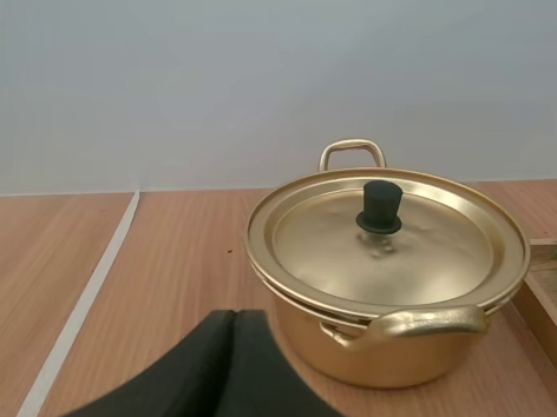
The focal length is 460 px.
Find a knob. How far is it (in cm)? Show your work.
Position in the image: (381, 194)
Endpoints: (378, 233), (380, 180)
Apparent span = sqrt((380 - 378)**2 + (233 - 180)**2) = 53 px
Physical span ~ 3.2 cm
Depth = focal length * physical span / apparent span = 460 * 3.2 / 53 = 27.8 cm
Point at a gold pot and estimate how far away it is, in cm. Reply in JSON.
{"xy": [387, 265], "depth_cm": 25.2}
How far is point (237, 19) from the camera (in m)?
0.41
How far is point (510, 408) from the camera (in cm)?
25.7
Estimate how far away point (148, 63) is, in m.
0.43
